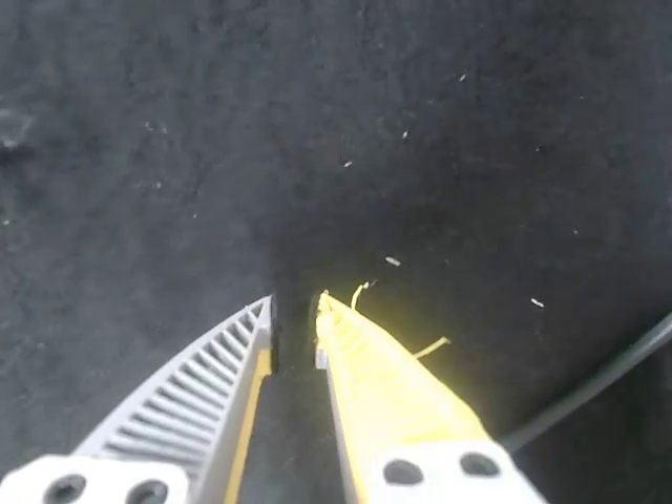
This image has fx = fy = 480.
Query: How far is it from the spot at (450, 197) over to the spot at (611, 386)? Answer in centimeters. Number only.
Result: 6.7
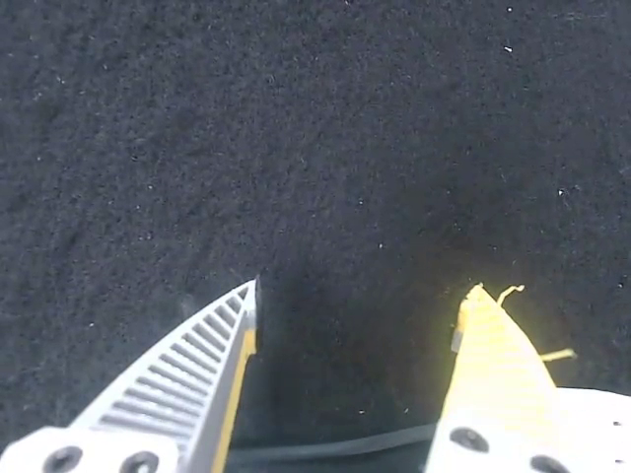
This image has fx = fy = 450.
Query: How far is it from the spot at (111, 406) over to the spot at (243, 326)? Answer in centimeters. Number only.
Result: 3.7
